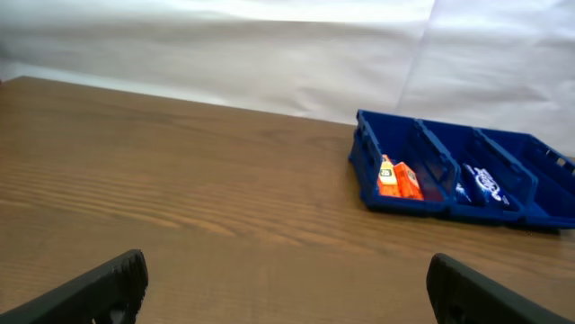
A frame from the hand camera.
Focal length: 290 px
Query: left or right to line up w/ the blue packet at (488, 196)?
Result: right
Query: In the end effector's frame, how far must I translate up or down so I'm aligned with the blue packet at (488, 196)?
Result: 12.9 centimetres down
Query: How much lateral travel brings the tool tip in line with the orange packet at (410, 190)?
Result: 15.4 centimetres right
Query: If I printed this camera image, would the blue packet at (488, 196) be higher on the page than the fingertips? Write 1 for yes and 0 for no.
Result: 1
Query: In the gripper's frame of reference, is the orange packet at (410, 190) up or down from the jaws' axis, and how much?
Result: 13.1 centimetres down
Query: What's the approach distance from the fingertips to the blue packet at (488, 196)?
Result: 25.6 centimetres
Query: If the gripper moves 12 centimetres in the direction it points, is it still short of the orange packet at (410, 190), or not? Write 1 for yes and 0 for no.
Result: 1
